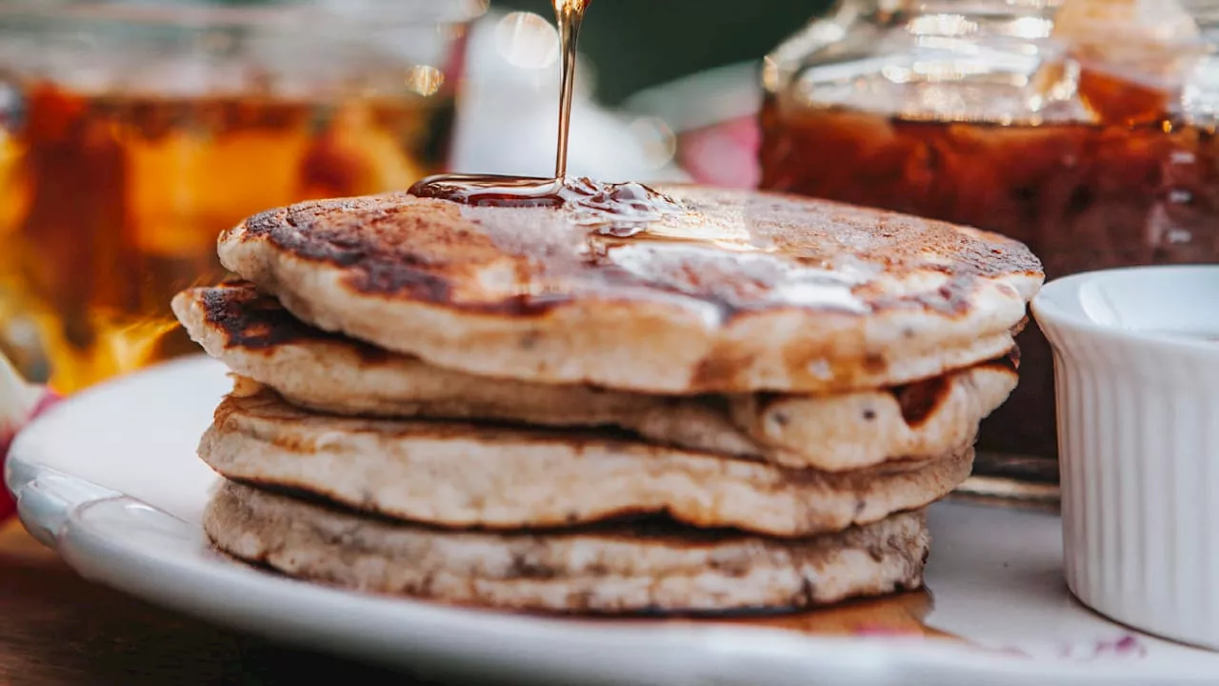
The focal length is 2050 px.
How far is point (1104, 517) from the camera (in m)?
0.298
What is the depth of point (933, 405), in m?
0.284
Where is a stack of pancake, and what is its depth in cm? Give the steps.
Location: (600, 400)
Edge pixels: (216, 413), (1014, 382)
Size in pixels = sqrt((1014 - 216)**2 + (413 - 382)**2) = 799 px
Physical size ~ 10.7 cm
Depth = focal length * physical size / size in pixels = 2050 * 10.7 / 799 = 27.5 cm
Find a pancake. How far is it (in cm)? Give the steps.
Location: (588, 405)
Edge pixels: (186, 326), (971, 436)
Size in pixels = sqrt((971 - 186)**2 + (436 - 326)**2) = 793 px
Physical size ~ 10.7 cm
Depth = focal length * physical size / size in pixels = 2050 * 10.7 / 793 = 27.7 cm
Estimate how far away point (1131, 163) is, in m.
0.366
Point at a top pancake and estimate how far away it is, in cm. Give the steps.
Location: (647, 291)
Edge pixels: (226, 266), (1024, 309)
Size in pixels = sqrt((1024 - 226)**2 + (309 - 266)**2) = 799 px
Physical size ~ 10.6 cm
Depth = focal length * physical size / size in pixels = 2050 * 10.6 / 799 = 27.2 cm
